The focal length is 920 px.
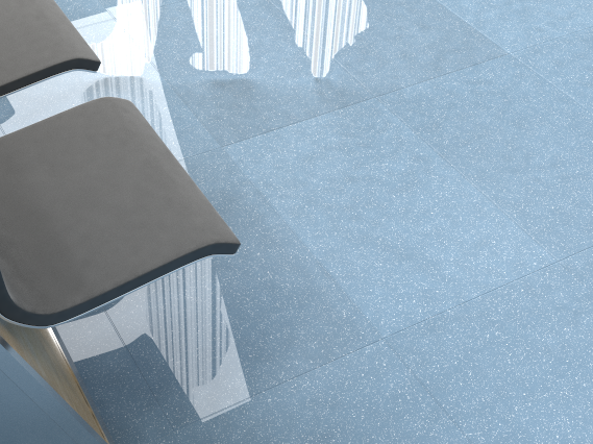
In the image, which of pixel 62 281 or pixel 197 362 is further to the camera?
pixel 197 362

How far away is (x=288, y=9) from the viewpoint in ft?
8.33

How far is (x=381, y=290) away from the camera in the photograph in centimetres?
209

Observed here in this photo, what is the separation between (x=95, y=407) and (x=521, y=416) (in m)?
0.84

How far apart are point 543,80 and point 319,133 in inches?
28.4

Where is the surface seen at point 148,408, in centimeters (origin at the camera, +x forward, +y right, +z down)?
(182, -29, 37)

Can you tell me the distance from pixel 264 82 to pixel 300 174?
42 centimetres

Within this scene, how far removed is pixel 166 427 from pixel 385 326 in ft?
1.72

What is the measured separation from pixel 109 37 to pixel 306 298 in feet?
3.34

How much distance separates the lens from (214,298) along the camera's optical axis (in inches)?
80.3

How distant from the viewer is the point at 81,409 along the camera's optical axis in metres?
1.66

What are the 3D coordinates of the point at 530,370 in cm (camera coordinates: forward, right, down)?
(195, 48, 30)

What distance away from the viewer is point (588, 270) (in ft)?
7.12

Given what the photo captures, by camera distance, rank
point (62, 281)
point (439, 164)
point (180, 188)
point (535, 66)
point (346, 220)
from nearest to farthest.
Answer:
1. point (62, 281)
2. point (180, 188)
3. point (346, 220)
4. point (439, 164)
5. point (535, 66)

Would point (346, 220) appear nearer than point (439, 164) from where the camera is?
Yes

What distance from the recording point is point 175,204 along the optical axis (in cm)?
165

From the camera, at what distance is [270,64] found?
2.74 m

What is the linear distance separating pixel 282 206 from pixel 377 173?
0.92ft

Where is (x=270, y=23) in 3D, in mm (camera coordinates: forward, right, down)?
(2907, -83, -628)

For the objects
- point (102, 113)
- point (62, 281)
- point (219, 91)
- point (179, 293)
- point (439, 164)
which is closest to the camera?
point (62, 281)

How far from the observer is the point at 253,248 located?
85.1 inches

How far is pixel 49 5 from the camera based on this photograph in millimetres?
2161

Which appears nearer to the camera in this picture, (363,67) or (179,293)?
(179,293)
